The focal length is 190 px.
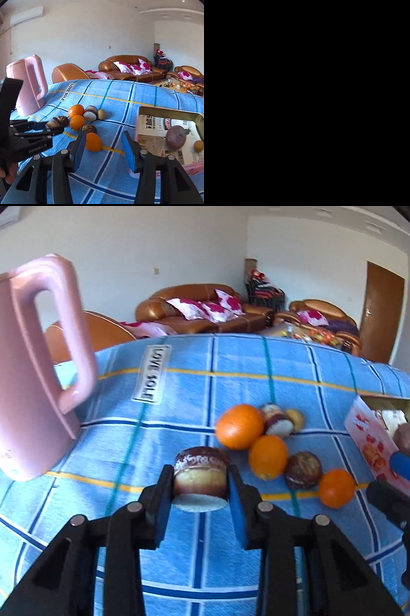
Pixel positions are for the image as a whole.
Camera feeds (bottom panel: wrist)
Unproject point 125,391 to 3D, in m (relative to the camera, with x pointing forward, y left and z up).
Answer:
(0.236, 0.102, 0.025)

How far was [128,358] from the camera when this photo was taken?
261 millimetres

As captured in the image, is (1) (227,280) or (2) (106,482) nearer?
(2) (106,482)

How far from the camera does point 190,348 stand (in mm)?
266

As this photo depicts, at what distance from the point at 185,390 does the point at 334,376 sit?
22.6cm

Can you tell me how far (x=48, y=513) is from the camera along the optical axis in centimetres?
11.6

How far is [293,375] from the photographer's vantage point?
249 millimetres

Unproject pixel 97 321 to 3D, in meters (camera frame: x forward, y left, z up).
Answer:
(0.817, 0.558, 0.479)

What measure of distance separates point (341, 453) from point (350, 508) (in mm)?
71

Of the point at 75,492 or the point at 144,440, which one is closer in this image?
the point at 75,492

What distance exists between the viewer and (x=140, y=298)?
79.80 inches

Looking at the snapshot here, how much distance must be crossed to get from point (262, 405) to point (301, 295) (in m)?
4.200

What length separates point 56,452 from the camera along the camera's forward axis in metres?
0.167

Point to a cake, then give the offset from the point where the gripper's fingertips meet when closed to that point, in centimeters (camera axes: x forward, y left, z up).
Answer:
[199, 477], offset (-3.1, -0.1, 0.7)

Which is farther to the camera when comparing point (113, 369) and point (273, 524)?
point (113, 369)

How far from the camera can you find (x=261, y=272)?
10.810ft

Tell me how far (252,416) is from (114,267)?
2378 mm

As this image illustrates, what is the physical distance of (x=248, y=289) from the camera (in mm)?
3284
